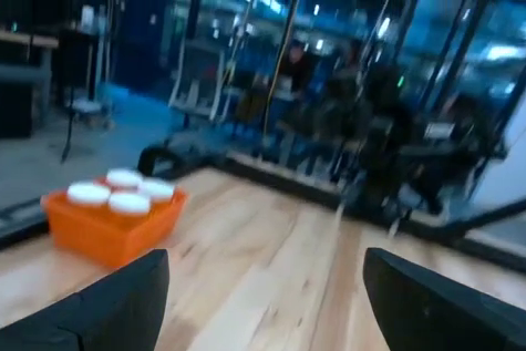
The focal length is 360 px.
- What's the horizontal offset of the orange basket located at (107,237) from the tool tip in this view in mm?
- Close to 147 mm left.
- In the direction the fingers point, how far is the orange basket ahead of the jaws in mm?
- 245 mm.
- I'm aiming for the white cap located at (127,204): left or right from here?
- Left, that's it.
- How far should the end effector advance along its axis to be level with the white cap located at (127,204) in mm?
- About 270 mm, forward only.
